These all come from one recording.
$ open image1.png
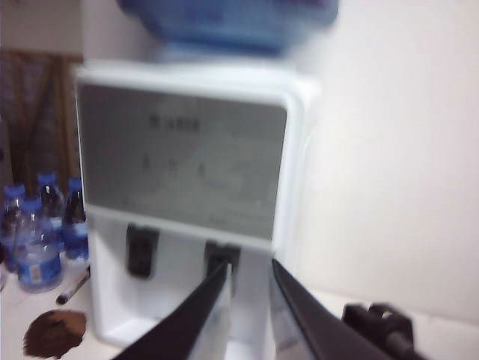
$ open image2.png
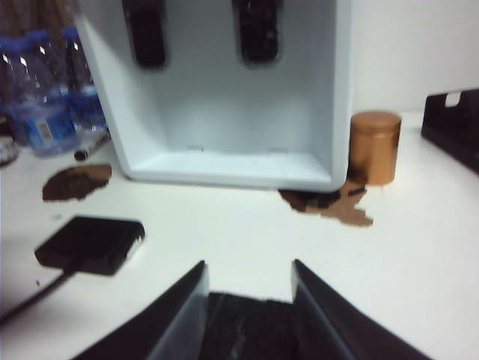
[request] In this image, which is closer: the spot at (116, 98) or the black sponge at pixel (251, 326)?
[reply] the black sponge at pixel (251, 326)
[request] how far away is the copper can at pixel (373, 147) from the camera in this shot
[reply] 32.8 cm
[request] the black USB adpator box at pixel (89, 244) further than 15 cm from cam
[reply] yes
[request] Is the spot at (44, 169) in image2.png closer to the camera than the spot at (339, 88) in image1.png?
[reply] yes
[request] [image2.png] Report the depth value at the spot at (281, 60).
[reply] 31.9 cm
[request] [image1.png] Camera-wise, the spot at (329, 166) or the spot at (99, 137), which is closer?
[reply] the spot at (99, 137)
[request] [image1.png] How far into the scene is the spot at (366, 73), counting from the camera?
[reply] 56.0 cm
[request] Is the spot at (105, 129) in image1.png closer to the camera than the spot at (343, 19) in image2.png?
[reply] no
